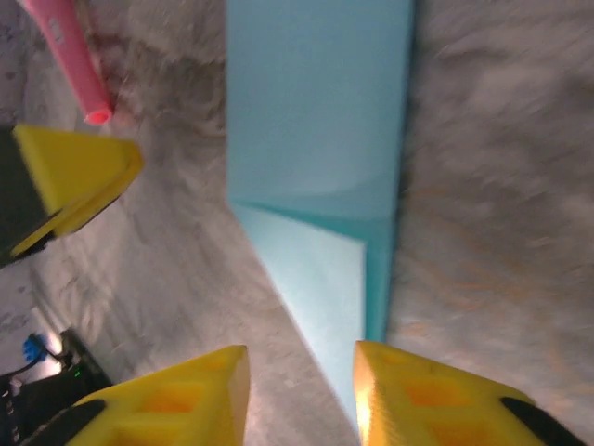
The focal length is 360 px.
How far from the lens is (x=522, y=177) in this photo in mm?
111

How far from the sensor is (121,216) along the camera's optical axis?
1.075 feet

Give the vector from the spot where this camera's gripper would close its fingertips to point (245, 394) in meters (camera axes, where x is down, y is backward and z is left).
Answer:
(0.007, 0.003, 0.014)

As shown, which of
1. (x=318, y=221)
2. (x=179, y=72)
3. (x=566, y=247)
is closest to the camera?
(x=566, y=247)

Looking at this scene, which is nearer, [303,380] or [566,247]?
[566,247]

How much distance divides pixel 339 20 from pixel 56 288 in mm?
544

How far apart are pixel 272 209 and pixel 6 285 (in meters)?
0.641

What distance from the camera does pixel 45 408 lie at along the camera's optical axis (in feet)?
1.215

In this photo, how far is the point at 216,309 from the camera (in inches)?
9.18

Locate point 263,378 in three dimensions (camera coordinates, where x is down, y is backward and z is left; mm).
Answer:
(89, -207, 20)

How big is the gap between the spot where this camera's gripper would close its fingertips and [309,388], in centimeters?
10.1

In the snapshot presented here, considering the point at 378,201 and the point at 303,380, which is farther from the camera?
the point at 303,380

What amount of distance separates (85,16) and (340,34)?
31.8 cm

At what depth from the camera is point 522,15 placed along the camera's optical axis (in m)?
0.107

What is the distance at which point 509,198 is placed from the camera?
0.114 metres

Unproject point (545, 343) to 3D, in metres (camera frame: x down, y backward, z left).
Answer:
(0.037, -0.110, -0.076)

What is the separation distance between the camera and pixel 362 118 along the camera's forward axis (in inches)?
5.82

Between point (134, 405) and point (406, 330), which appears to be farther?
point (406, 330)

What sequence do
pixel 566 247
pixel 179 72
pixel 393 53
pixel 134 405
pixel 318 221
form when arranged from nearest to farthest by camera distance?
pixel 134 405
pixel 566 247
pixel 393 53
pixel 318 221
pixel 179 72

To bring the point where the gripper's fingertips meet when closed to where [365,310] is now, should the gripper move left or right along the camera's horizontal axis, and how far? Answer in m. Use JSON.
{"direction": "right", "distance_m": 0.027}

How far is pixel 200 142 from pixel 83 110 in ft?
0.500

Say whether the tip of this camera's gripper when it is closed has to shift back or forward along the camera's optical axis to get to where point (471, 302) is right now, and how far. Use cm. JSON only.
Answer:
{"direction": "forward", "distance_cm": 3.1}

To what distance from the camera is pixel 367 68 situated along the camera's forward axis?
14.4 centimetres

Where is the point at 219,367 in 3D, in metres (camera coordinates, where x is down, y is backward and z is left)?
(0.031, -0.077, 0.017)

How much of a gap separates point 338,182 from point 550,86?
0.081m

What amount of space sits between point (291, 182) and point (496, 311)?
0.102 meters

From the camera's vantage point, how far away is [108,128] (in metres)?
0.332
